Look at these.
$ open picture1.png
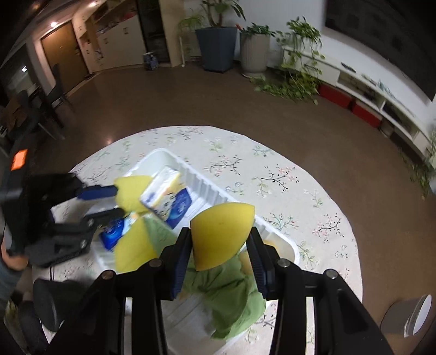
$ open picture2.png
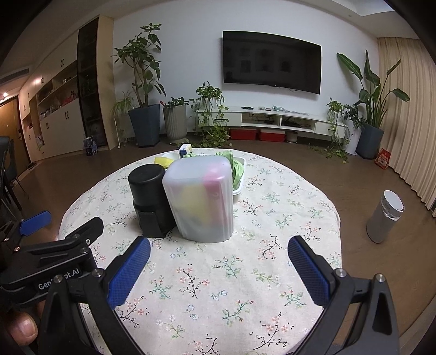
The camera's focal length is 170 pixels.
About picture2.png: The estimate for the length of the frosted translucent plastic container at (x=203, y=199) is 14.8 centimetres.
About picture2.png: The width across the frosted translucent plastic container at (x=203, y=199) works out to 9.8 centimetres.
